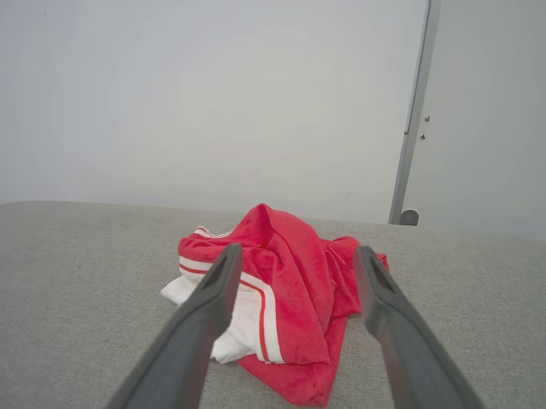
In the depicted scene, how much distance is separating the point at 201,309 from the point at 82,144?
762 millimetres

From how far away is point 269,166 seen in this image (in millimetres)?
636

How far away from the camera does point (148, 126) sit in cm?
63.6

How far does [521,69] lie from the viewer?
1.551 feet

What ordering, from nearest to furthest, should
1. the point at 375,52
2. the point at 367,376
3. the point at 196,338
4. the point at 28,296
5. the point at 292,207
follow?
1. the point at 196,338
2. the point at 367,376
3. the point at 28,296
4. the point at 375,52
5. the point at 292,207

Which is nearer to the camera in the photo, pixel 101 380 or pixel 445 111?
pixel 101 380

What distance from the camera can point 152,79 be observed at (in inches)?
23.08

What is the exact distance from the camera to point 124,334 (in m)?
0.269

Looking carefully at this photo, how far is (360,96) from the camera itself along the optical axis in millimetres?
529

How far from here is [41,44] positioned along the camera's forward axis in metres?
0.590

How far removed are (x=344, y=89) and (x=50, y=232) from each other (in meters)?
0.557

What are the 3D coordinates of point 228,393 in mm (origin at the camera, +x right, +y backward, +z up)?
(-34, -216, -145)

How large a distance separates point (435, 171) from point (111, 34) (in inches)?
28.56

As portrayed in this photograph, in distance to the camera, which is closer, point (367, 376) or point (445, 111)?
point (367, 376)

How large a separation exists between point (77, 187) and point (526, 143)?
41.38 inches

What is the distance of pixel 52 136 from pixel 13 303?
521mm

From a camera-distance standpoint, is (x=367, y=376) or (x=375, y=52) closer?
(x=367, y=376)

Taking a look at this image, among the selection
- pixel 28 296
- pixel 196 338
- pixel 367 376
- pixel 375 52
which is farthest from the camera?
pixel 375 52

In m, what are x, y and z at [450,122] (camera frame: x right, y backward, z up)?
(0.364, -0.546, 0.168)

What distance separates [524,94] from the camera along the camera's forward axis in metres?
0.490

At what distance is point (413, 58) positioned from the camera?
481 mm

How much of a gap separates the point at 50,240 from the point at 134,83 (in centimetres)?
35.0

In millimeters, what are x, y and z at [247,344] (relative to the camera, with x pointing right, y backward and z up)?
(-19, -213, -106)
